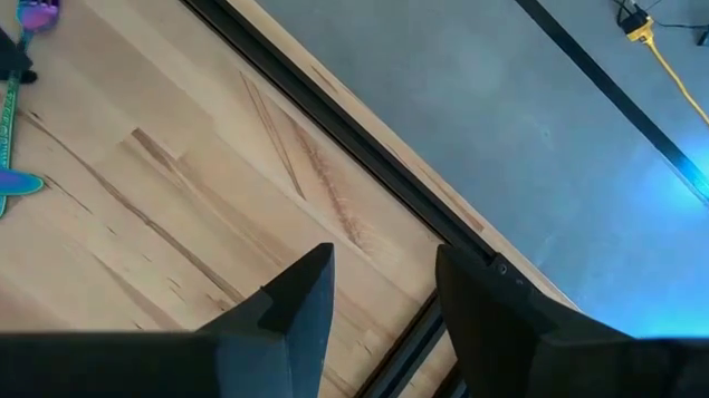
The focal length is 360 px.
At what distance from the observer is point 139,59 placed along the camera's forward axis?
0.279 m

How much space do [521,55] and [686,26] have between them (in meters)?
0.810

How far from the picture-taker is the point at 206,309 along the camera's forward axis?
0.273 m

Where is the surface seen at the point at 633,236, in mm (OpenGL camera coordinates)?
(1024, -139, -1320)

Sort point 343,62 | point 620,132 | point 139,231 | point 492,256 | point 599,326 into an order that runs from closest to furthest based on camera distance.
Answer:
point 599,326, point 139,231, point 492,256, point 343,62, point 620,132

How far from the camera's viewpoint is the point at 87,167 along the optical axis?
10.41 inches

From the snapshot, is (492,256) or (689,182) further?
(689,182)

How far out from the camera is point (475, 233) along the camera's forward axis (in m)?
0.308

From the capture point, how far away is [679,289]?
134.8 cm

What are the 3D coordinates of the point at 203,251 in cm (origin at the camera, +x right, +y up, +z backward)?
(-11.5, -4.0, -27.7)

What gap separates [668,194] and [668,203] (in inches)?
1.36

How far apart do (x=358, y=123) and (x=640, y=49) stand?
1.651m

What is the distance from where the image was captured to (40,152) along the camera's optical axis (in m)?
0.258

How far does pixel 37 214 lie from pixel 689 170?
1.925 metres

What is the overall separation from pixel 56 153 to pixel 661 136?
5.957 ft

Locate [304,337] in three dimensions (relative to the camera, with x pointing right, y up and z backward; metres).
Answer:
(-0.009, -0.025, -0.067)

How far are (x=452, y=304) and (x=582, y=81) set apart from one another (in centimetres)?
154.6

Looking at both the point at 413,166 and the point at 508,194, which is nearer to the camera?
the point at 413,166

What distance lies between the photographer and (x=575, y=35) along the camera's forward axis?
1.334 metres

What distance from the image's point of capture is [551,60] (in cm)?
129.9

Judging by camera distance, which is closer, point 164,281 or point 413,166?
point 164,281

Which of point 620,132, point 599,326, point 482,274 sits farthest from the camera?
point 620,132

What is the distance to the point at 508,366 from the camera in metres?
0.067
